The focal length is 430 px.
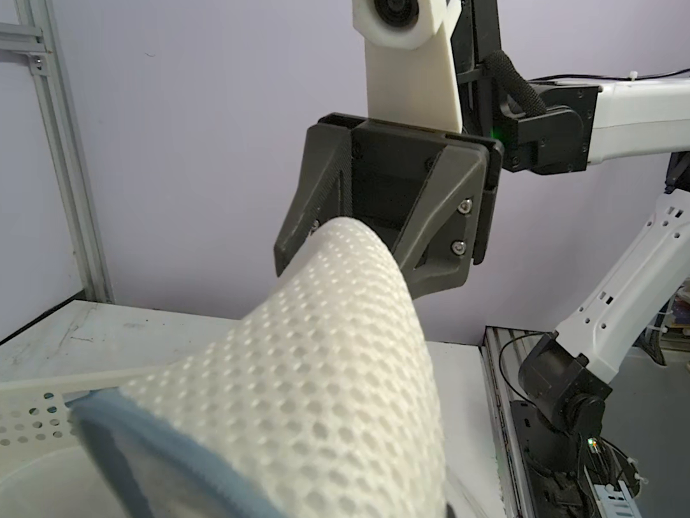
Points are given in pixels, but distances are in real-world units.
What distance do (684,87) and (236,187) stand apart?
63.9 centimetres

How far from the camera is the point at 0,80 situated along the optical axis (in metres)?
0.693

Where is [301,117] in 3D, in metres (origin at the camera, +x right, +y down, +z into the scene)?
(-0.062, -0.205, 0.707)

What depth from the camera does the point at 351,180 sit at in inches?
9.20

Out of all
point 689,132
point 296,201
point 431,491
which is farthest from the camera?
point 689,132

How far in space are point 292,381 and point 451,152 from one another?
0.518 feet

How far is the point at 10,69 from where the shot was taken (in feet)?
2.313

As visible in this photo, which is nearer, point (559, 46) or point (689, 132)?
point (689, 132)

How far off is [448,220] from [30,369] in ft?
2.197

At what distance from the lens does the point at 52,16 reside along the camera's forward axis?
72.0cm

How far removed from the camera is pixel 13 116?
715mm

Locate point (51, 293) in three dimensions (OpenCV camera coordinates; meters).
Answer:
(-0.468, 0.056, 0.798)

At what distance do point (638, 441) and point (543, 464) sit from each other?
175mm

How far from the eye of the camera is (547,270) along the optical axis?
2.377 feet

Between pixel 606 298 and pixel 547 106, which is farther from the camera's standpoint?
pixel 606 298

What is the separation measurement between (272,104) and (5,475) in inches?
20.79

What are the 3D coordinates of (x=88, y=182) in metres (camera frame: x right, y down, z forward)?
(-0.416, -0.116, 0.814)

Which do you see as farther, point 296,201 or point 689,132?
point 689,132

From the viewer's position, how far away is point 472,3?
0.876 ft

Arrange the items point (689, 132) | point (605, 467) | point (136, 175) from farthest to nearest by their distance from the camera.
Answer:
point (136, 175), point (605, 467), point (689, 132)

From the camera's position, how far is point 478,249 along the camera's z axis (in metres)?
0.240

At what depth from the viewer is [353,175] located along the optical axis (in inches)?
9.27

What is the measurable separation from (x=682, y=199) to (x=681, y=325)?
0.471 meters
